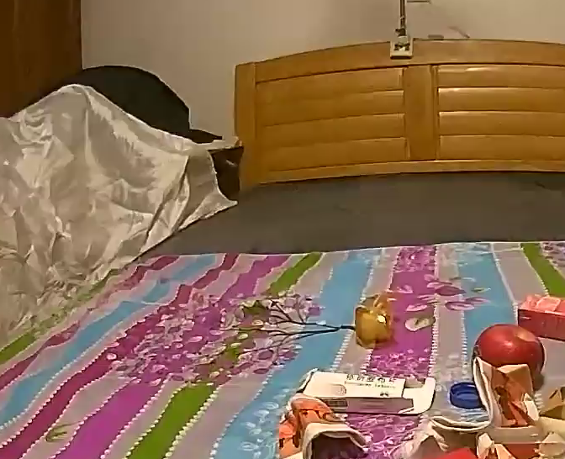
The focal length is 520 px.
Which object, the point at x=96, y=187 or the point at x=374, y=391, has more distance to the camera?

point at x=96, y=187

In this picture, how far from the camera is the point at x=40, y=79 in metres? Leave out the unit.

2.05

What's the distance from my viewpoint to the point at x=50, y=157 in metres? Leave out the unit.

1.60

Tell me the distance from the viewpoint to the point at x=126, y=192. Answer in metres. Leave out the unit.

1.69

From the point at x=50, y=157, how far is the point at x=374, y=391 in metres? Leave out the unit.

1.48

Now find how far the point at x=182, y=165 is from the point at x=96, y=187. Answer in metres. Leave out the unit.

0.30

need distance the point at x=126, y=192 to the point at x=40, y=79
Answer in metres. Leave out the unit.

0.88

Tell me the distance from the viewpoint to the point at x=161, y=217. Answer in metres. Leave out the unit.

1.65

